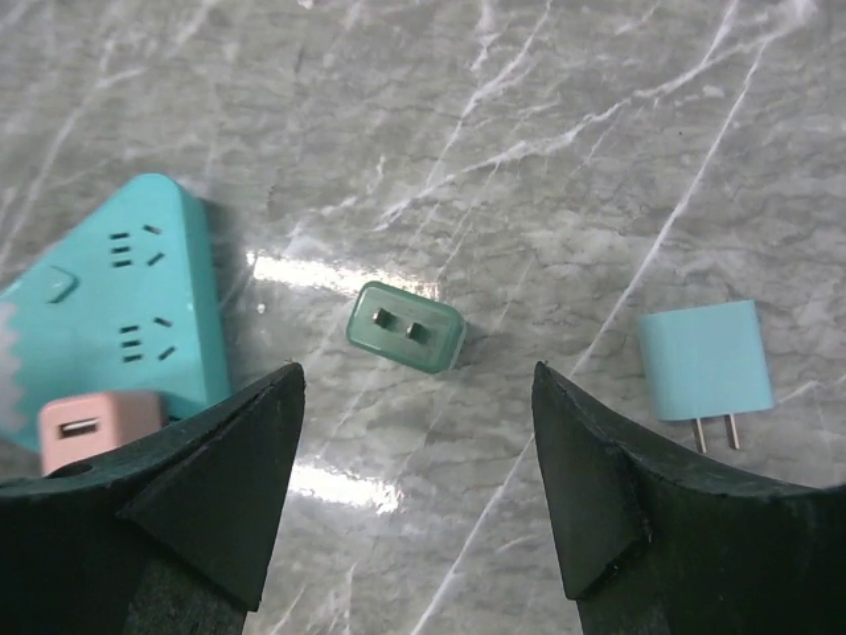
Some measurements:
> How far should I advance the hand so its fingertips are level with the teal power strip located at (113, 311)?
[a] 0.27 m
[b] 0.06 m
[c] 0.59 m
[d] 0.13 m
b
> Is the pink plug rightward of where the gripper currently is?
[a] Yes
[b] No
b
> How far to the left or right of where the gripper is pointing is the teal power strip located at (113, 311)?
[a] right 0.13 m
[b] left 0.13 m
b
